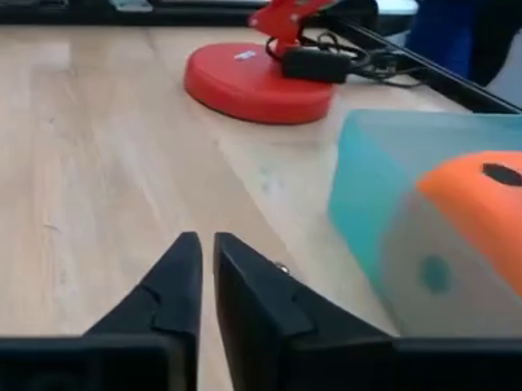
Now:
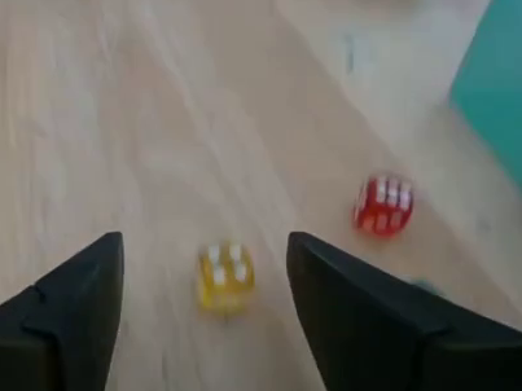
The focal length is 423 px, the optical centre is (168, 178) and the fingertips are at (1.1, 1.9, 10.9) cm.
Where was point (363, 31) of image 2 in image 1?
[276, 166]
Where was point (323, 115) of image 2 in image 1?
[244, 223]
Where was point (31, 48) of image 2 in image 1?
[50, 174]
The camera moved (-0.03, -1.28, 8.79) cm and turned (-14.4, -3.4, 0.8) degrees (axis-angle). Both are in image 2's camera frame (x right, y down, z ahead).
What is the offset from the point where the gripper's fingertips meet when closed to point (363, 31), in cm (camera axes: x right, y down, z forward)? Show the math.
Match in image 1: (276, 166)
Lens distortion: small
With the camera's turn undone = (276, 166) rotated by (14.4, 3.4, -0.8) degrees = (307, 53)
Shift in x = 307 - 363 = -56 px
Pixels from centre = 307 - 168 = 139 px
Depth = (focal length * move right - pixels from centre * move ahead) / shift = (423 * (-0.03) - 139 * 8.79) / (-56) = (-12.69 - 1221.81) / (-56) = -1234.5 / (-56) = 22.0 cm
Right of the camera = (x - centre x) * depth / focal length = (363 - 168) * 22.0 / 423 = 10.1 cm
Down from the camera = (y - centre y) * depth / focal length = (31 - 178) * 22.0 / 423 = -7.6 cm
Offset = (right, down, depth) - fingertips = (10.1, -7.6, 22.0) - (1.1, 1.9, 10.9) = (9.0, -9.5, 11.1) cm
Between the fingers? no
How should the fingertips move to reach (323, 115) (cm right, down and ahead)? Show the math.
Match in image 1: (244, 223)
Lens distortion: small
With the camera's turn undone = (244, 223) rotated by (14.4, 3.4, -0.8) degrees = (271, 115)
Shift in x = 271 - 323 = -52 px
Pixels from centre = 271 - 168 = 103 px
Depth = (focal length * move right - pixels from centre * move ahead) / shift = (423 * (-0.03) - 103 * 8.79) / (-52) = (-12.69 - 905.37) / (-52) = -918.06 / (-52) = 17.7 cm
Right of the camera = (x - centre x) * depth / focal length = (323 - 168) * 17.7 / 423 = 6.5 cm
Down from the camera = (y - centre y) * depth / focal length = (115 - 178) * 17.7 / 423 = -2.6 cm
Offset = (right, down, depth) - fingertips = (6.5, -2.6, 17.7) - (1.1, 1.9, 10.9) = (5.4, -4.5, 6.8) cm
Between the fingers? no
